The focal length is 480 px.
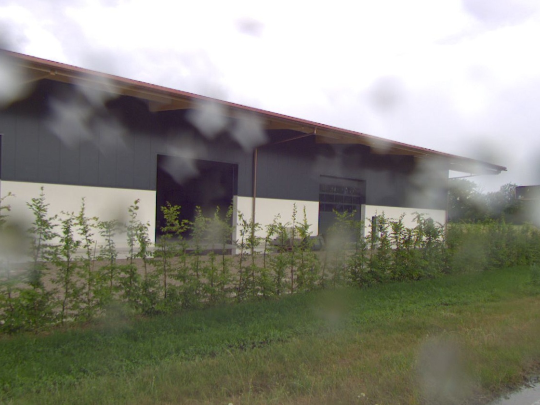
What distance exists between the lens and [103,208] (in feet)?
78.7

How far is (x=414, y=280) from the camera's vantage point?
41.4 feet

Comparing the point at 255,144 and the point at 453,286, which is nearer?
the point at 453,286

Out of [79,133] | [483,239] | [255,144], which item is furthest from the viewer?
[255,144]

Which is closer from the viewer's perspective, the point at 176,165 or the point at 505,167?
the point at 505,167

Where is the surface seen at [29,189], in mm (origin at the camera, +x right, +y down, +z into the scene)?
(-11150, -579, 21435)

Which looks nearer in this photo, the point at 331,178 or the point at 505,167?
the point at 331,178

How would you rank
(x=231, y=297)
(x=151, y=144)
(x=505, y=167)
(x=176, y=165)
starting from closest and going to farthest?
(x=231, y=297)
(x=151, y=144)
(x=505, y=167)
(x=176, y=165)

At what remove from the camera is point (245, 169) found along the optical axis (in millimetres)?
30786

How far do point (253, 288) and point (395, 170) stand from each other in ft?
118

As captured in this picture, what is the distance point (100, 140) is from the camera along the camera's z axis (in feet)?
78.6

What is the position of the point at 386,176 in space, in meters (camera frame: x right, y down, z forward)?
(9.91, -2.09, 42.14)

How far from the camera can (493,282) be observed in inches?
551

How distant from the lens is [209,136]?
94.4 ft

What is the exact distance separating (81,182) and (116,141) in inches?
111

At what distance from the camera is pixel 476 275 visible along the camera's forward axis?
48.9ft

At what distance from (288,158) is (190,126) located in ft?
27.8

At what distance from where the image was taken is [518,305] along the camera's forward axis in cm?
985

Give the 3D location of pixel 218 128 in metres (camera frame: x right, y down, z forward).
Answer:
(-3.19, -4.32, 29.28)

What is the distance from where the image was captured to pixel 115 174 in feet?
80.3

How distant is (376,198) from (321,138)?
29.0 ft

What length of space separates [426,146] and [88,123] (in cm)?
2432

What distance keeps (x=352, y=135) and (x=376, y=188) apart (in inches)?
459
